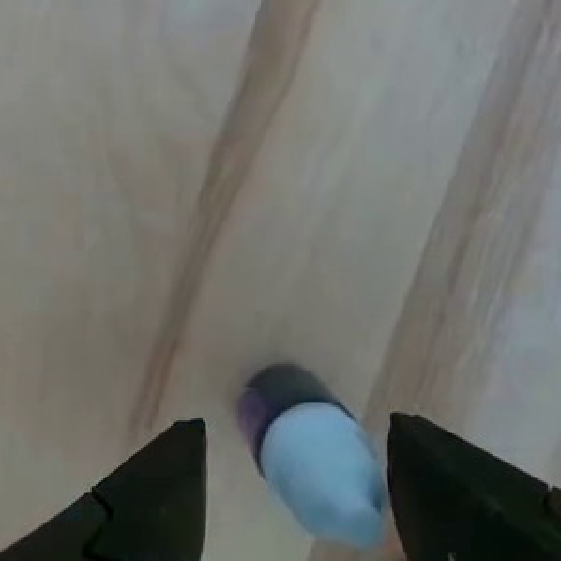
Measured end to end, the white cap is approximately 0.024 metres.
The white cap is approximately 0.016 metres in width.
